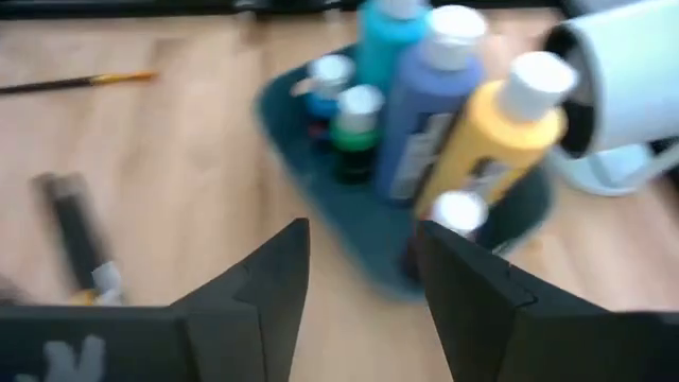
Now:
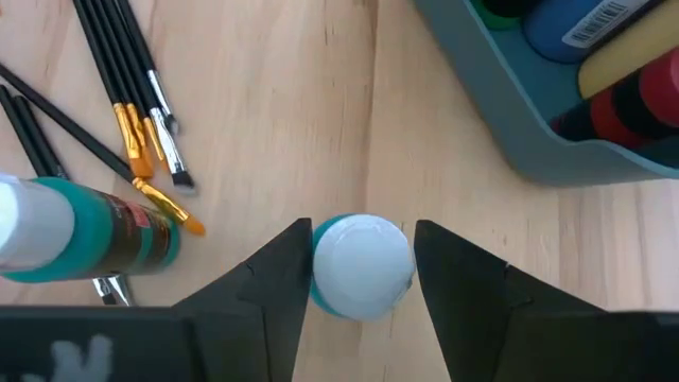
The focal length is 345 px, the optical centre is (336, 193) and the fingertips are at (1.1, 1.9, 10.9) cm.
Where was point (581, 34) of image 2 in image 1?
[400, 192]
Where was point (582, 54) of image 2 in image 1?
[410, 201]
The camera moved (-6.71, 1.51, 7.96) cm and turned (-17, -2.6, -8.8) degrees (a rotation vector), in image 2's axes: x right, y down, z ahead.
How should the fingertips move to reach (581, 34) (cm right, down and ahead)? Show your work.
Match in image 1: (400, 192)
Lens distortion: small
Without the rotation = (400, 192) rotated by (17, 2.6, 8.8) degrees = (427, 98)
Parallax in x = 427 - 581 = -154 px
Pixels from centre = 427 - 336 = 91 px
Depth = (focal length * move right - pixels from centre * move ahead) / parallax = (345 * (-6.71) - 91 * 7.96) / (-154) = (-2314.95 - 724.36) / (-154) = -3039.31 / (-154) = 19.7 cm
Right of the camera: about 14.2 cm
Down from the camera: about -9.2 cm
Offset = (right, down, depth) - fingertips = (14.2, -9.2, 19.7) - (1.1, 1.9, 10.9) = (13.1, -11.1, 8.8) cm
Would closing now pinch that exact spot? no
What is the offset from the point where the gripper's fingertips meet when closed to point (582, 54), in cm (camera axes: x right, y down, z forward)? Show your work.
Match in image 1: (410, 201)
Lens distortion: small
Without the rotation = (410, 201) rotated by (17, 2.6, 8.8) degrees = (435, 109)
Parallax in x = 435 - 582 = -147 px
Pixels from centre = 435 - 336 = 99 px
Depth = (focal length * move right - pixels from centre * move ahead) / parallax = (345 * (-6.71) - 99 * 7.96) / (-147) = (-2314.95 - 788.04) / (-147) = -3102.99 / (-147) = 21.1 cm
Right of the camera: about 15.3 cm
Down from the camera: about -8.6 cm
Offset = (right, down, depth) - fingertips = (15.3, -8.6, 21.1) - (1.1, 1.9, 10.9) = (14.2, -10.5, 10.2) cm
Would closing now pinch that exact spot? no
